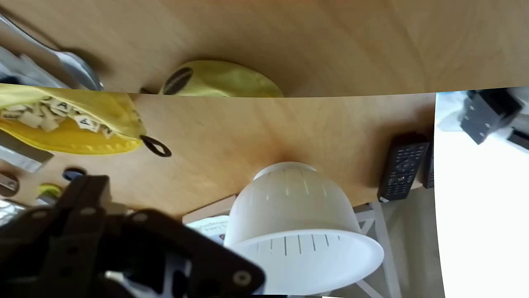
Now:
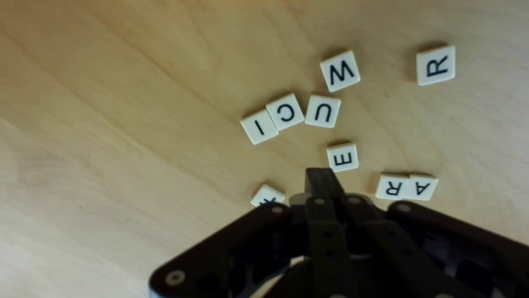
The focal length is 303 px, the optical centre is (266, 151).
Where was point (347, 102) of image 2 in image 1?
out of view
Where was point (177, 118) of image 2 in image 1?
out of view
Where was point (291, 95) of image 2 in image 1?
out of view
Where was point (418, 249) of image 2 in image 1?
on the gripper
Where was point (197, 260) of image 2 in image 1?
on the gripper
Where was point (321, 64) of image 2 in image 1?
out of view
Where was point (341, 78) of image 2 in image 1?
out of view
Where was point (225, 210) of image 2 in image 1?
out of view
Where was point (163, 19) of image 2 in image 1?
out of view
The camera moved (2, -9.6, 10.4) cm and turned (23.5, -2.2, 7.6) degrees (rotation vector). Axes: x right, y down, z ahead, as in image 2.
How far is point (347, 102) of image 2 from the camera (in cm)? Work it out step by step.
Same point in image 1: out of view, so can't triangulate
Depth ≈ 18.4 cm
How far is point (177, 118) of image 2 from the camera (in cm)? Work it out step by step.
Same point in image 1: out of view, so can't triangulate
Depth ≈ 19.6 cm
